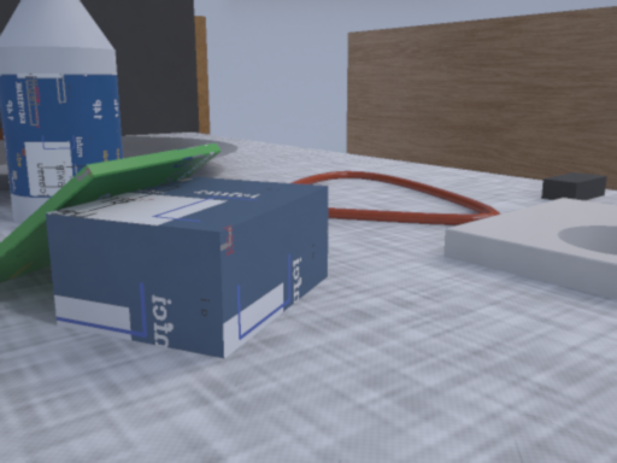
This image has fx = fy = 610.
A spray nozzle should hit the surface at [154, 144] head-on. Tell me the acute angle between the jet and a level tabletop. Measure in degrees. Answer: 75°
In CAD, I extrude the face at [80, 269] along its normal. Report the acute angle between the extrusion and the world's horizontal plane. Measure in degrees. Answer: 0°
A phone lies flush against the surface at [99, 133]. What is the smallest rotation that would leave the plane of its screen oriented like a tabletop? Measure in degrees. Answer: 90°
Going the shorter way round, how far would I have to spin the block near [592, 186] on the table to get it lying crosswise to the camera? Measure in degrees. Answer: 41°
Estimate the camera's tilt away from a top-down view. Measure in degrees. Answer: 76°
